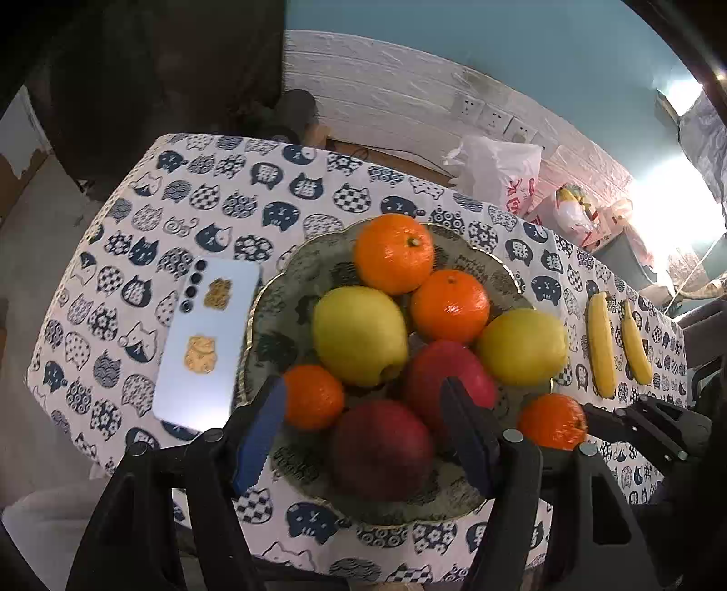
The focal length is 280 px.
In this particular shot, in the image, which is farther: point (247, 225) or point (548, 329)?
point (247, 225)

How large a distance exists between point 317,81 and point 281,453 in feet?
2.893

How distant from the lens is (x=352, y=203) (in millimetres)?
287

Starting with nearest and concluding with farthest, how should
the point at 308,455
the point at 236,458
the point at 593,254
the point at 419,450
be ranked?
the point at 236,458
the point at 419,450
the point at 308,455
the point at 593,254

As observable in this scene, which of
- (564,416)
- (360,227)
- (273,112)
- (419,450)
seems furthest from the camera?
(273,112)

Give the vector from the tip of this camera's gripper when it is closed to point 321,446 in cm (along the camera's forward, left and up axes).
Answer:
(5.1, 2.9, -6.6)

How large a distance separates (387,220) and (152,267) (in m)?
0.237

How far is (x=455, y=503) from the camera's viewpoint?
0.558 feet

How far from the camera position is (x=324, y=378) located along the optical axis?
18.0cm

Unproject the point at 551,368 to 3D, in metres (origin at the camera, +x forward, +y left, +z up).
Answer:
(0.159, -0.133, -0.043)

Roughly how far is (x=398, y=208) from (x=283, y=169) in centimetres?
13.8

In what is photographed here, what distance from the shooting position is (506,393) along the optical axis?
0.228 metres

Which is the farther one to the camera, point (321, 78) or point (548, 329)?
point (321, 78)

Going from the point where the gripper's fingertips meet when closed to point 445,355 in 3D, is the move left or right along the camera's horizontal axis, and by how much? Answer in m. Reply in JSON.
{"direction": "right", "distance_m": 0.056}

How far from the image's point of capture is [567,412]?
4.70 inches

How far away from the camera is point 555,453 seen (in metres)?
0.064

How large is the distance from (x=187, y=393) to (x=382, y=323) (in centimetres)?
16.9

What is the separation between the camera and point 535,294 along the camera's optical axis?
0.267 m

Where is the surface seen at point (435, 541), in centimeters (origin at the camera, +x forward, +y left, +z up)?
(16.4, -6.1, -19.4)

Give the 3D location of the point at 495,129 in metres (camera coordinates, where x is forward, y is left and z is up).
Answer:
(0.613, -0.384, 0.508)

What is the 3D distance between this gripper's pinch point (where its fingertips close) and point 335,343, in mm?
58

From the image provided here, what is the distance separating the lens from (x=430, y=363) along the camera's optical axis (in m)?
0.180

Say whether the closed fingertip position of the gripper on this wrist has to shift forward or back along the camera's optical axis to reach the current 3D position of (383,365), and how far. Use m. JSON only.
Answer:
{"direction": "forward", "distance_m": 0.055}

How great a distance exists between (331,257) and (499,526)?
0.828 ft

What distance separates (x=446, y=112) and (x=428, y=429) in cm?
79.8

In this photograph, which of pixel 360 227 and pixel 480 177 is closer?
pixel 360 227

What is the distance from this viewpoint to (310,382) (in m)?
0.176
